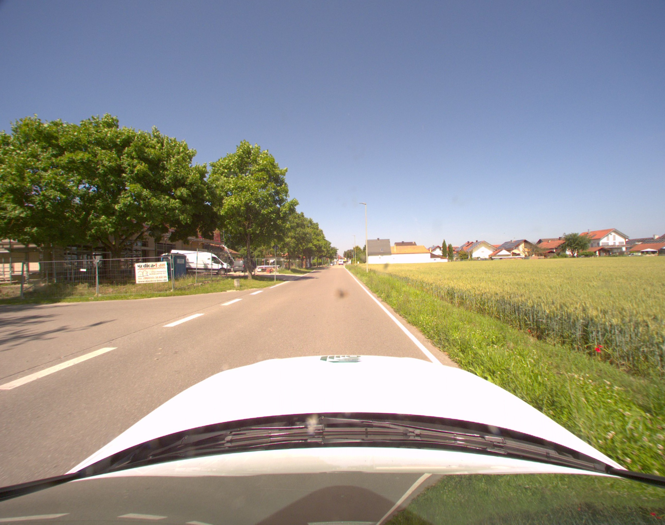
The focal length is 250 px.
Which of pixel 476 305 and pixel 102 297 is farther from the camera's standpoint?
pixel 102 297

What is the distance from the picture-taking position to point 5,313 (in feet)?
29.8

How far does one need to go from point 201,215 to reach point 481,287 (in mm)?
19163

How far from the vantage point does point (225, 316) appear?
23.9ft

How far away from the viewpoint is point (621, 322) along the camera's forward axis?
3.69 metres

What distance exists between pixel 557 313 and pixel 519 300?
0.90 meters

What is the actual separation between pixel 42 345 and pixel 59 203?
11386 mm

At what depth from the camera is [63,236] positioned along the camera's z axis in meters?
13.5

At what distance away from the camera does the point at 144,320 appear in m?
6.97

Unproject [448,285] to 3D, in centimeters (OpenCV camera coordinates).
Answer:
(405, 89, 905)

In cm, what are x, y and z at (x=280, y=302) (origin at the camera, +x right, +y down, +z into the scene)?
(-221, 158, 962)

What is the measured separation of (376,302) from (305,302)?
269 cm

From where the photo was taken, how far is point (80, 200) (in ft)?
45.3

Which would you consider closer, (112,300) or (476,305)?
(476,305)

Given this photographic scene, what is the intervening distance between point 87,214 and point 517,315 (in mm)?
20734

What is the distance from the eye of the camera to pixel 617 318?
145 inches

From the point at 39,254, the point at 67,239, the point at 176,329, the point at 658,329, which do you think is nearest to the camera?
the point at 658,329

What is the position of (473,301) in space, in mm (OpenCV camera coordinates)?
(3969, 1154, 7246)

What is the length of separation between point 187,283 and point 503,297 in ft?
48.3

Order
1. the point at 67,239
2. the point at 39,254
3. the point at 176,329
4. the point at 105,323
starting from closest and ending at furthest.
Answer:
the point at 176,329, the point at 105,323, the point at 67,239, the point at 39,254

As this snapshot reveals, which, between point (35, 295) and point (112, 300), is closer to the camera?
point (112, 300)

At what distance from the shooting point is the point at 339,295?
37.5 feet

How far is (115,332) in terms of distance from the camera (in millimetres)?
5719
